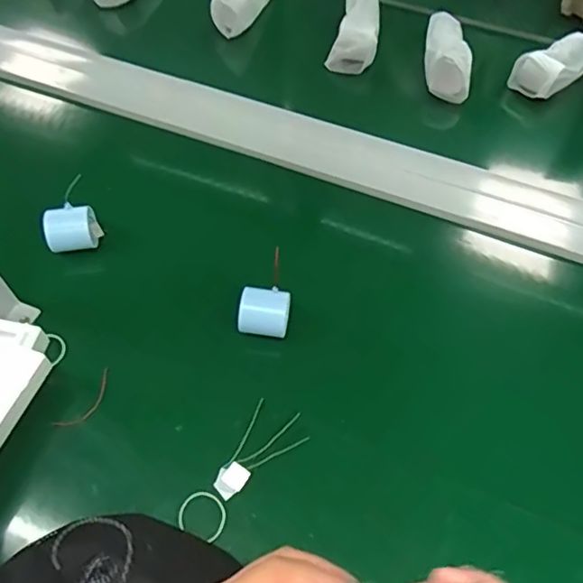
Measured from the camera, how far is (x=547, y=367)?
0.67 m

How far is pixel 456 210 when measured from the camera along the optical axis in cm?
102.1

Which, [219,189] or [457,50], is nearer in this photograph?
[457,50]

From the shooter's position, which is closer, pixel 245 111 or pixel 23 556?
pixel 23 556

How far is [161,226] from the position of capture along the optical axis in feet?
5.08

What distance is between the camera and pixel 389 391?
2.191 ft

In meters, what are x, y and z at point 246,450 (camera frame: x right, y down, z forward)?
(-0.046, 0.163, 0.577)

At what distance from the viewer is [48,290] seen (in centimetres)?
77.0

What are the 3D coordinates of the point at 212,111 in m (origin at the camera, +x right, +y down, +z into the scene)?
(-0.156, -0.355, 1.110)

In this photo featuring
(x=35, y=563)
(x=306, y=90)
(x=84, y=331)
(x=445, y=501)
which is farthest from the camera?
(x=306, y=90)

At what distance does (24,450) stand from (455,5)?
1.16 meters

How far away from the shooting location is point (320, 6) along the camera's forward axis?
1.27 meters

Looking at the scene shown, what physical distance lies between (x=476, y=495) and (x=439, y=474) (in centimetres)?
4.5

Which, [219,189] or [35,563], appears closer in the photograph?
[35,563]

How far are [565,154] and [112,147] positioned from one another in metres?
0.99

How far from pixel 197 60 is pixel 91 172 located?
0.39 m

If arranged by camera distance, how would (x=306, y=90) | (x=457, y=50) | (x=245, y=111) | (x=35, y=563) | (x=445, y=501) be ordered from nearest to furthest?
(x=35, y=563)
(x=445, y=501)
(x=457, y=50)
(x=245, y=111)
(x=306, y=90)

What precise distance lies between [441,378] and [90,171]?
1043 millimetres

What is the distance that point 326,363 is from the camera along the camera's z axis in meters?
0.68

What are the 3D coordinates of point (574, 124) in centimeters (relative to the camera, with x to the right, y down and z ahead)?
(50.4, -29.8, 100.4)

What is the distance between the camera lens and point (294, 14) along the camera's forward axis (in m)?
1.31

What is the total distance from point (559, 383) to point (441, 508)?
0.20 m

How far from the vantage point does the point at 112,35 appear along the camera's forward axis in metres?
1.20
